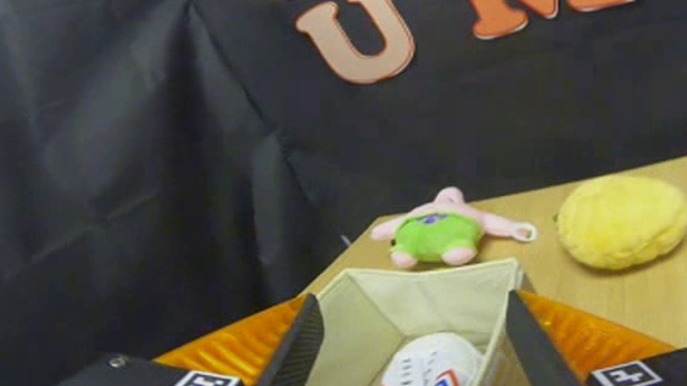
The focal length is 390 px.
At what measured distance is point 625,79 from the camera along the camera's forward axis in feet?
1.462

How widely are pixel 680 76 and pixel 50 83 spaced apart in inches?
43.09

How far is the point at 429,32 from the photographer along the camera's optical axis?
59.4cm

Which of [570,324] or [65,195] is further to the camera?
[65,195]

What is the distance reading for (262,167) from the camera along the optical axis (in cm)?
86.2

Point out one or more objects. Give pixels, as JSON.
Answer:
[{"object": "fabric storage box", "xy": [415, 318]}]

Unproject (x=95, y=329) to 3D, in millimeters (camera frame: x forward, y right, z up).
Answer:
(579, -473, -251)

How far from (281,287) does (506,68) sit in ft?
2.109

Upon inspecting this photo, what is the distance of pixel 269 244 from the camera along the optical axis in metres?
0.858

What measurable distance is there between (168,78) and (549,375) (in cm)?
84.9

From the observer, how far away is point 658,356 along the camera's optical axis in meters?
0.068

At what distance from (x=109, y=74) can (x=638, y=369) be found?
0.865 metres

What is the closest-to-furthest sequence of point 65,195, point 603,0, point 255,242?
point 603,0, point 65,195, point 255,242

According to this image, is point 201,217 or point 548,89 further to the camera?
point 201,217

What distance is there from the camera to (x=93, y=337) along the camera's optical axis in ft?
1.875

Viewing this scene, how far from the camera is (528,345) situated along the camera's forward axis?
0.109 meters

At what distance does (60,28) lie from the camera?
573mm

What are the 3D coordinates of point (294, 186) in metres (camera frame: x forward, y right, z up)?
(0.888, -0.112, 0.014)
